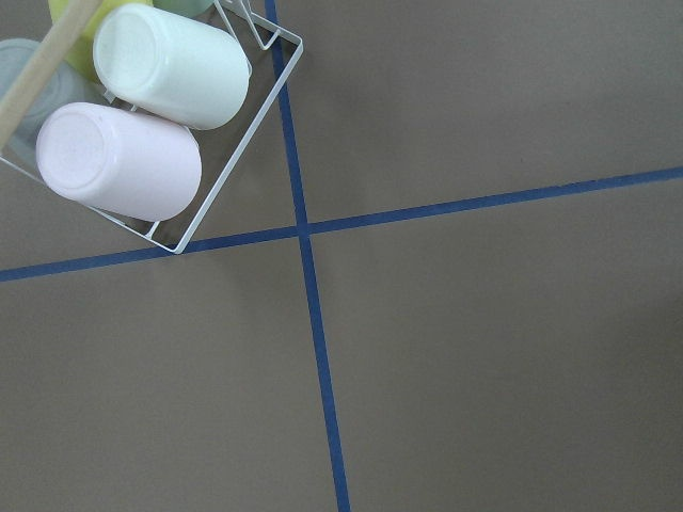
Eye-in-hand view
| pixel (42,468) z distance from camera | 16.3in. |
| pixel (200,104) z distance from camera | 13.2in. |
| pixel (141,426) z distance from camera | 16.5in. |
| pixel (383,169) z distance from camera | 17.7in. |
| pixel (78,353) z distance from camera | 16.8in. |
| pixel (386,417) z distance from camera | 16.6in. |
